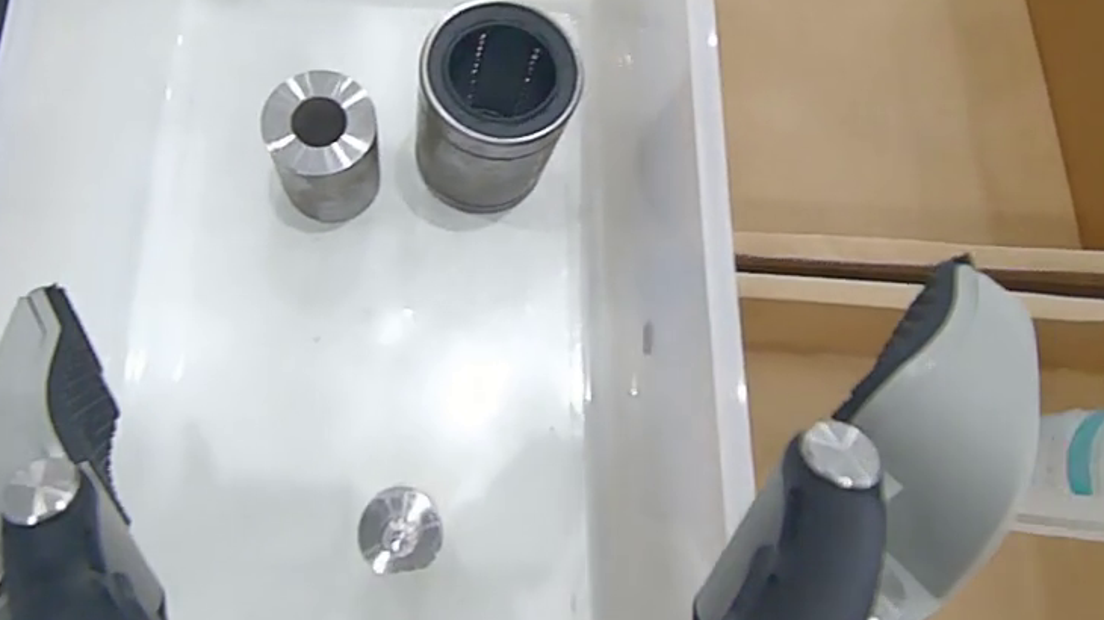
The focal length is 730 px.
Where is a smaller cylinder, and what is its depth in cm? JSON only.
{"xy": [322, 138], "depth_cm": 24.9}
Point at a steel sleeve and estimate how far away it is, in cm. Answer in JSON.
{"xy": [498, 74], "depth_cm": 25.0}
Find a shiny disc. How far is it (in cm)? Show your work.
Pixel: (398, 523)
Edges: (400, 486), (400, 573)
Size in the image = 573 − 486 = 87 px
Actual size ≈ 2.4 cm
Depth = focal length × actual size / size in the image = 730 × 2.4 / 87 = 20.1 cm
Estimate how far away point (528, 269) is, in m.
0.283
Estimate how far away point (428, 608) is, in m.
0.249
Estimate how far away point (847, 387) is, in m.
0.277
